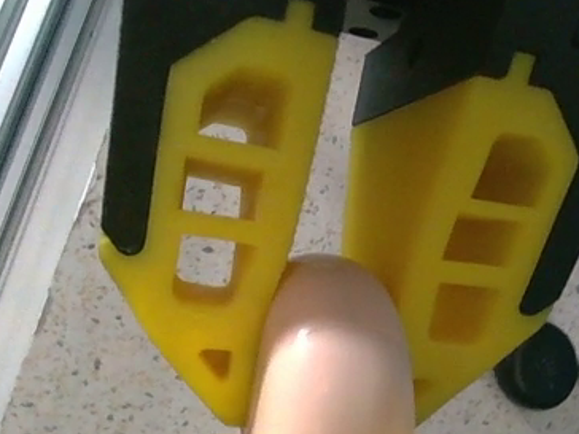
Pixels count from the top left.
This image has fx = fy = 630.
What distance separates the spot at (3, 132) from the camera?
about 28.9 cm

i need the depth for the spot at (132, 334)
about 28.9 cm

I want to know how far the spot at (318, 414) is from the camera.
about 7.5 cm

